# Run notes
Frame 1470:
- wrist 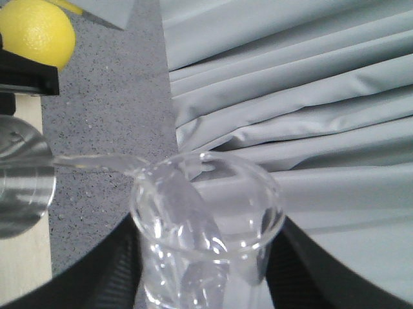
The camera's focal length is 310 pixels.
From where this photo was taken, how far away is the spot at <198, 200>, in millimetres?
118mm
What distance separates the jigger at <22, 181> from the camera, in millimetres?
132mm
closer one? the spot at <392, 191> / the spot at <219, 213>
the spot at <219, 213>
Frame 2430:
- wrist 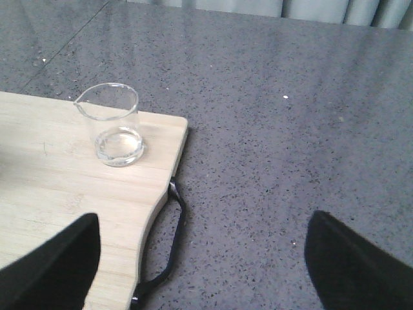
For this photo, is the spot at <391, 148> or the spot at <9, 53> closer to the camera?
the spot at <391, 148>
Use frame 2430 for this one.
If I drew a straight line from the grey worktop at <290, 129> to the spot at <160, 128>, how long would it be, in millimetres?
149mm
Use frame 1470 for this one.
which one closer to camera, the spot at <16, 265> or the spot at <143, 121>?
the spot at <16, 265>
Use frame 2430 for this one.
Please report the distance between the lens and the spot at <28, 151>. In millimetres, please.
297mm
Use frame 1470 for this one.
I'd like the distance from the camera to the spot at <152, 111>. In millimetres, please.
559mm
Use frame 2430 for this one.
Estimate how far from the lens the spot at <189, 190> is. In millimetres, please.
295mm
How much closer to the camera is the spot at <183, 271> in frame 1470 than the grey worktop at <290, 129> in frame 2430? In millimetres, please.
264mm
